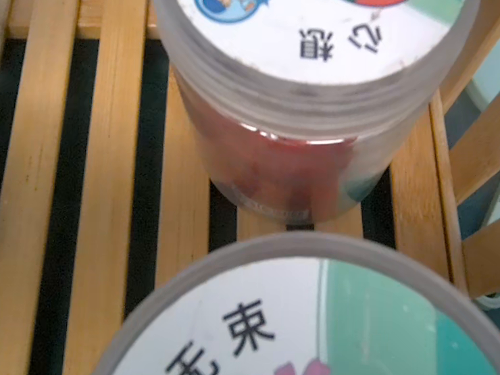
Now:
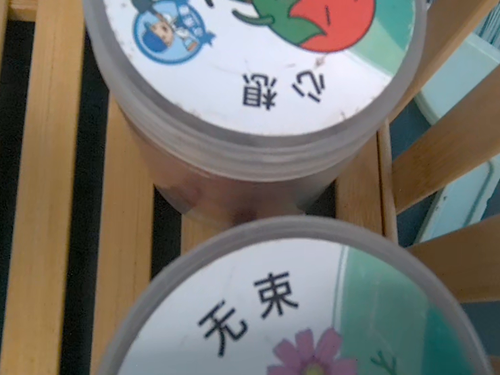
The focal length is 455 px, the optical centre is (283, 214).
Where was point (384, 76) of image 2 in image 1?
[441, 26]
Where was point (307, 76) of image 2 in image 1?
[363, 29]
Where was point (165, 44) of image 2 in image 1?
[223, 6]
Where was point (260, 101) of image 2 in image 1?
[317, 53]
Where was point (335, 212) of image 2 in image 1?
[391, 202]
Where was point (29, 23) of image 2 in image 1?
[94, 41]
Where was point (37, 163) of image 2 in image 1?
[100, 164]
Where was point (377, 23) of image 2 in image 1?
out of view
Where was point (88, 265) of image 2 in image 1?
[146, 262]
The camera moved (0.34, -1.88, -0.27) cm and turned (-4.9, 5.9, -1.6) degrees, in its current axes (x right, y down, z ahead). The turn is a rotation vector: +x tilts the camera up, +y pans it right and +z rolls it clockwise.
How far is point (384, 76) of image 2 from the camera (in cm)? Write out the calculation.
In image 1: (441, 26)
Lens distortion: small, but non-square pixels can throw off triangulation
Depth by eye: about 11.0 cm
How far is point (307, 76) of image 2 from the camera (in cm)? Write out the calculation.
In image 1: (363, 29)
Lens distortion: small, but non-square pixels can throw off triangulation
Depth by eye: about 10.7 cm
